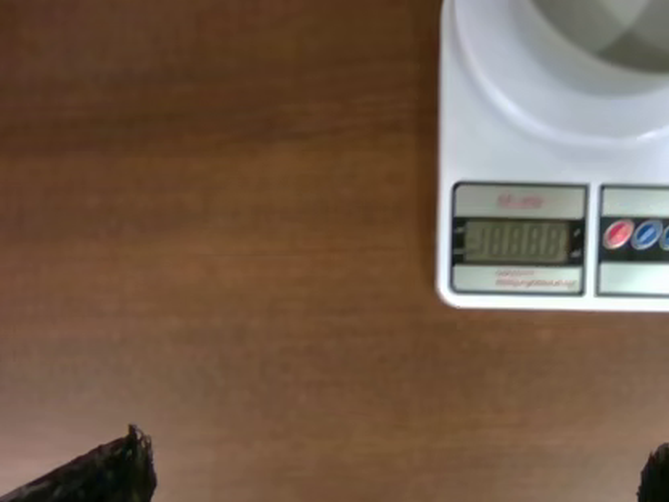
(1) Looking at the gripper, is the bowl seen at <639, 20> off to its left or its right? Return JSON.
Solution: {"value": "right"}
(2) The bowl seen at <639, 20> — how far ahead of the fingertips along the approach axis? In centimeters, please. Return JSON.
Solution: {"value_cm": 20.7}
